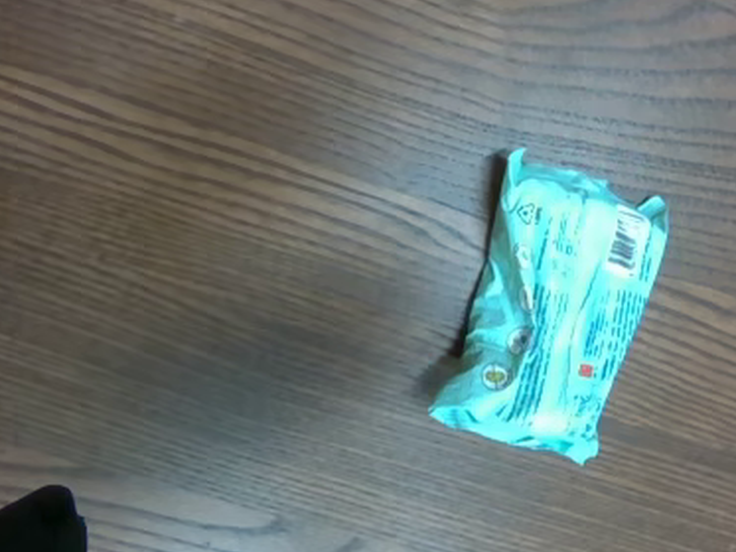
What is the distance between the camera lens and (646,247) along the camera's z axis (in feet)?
0.886

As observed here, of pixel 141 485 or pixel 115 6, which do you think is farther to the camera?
pixel 141 485

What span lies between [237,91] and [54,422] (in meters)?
0.170

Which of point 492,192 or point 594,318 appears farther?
point 492,192

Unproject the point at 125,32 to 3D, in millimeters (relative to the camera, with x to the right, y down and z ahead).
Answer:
(-101, -102, 276)

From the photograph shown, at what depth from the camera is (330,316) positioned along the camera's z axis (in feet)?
0.957

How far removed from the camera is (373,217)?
0.942 ft

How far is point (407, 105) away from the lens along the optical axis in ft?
0.926

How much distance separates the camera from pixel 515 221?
0.868 ft

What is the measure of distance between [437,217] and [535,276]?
5.2 centimetres

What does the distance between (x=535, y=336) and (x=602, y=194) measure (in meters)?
0.069

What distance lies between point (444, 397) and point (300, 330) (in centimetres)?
7.2

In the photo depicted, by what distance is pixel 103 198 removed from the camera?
0.930 ft

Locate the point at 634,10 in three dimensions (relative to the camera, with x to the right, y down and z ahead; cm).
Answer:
(11.8, -11.7, 28.1)

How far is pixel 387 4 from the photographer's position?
0.278 metres

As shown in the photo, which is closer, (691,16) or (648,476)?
(691,16)

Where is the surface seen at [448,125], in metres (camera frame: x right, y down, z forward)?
(0.036, -0.066, 0.284)

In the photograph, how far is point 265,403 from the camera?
295mm

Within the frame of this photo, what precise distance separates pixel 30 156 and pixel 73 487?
0.492ft

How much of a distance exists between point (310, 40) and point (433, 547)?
241 mm

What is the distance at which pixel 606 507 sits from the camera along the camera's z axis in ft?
1.004
